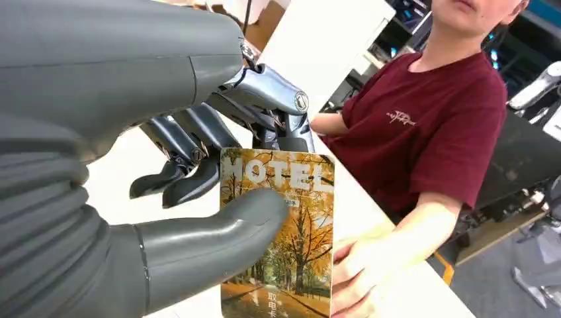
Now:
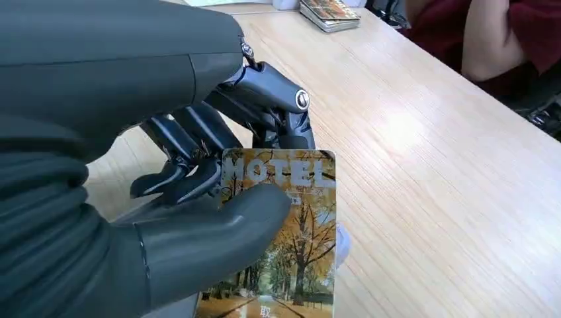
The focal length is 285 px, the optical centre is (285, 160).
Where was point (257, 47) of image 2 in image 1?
hidden
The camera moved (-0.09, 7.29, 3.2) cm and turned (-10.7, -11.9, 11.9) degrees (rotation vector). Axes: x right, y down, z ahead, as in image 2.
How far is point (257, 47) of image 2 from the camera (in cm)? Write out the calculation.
In image 1: hidden, so can't triangulate
Depth by eye ≈ 28.4 cm
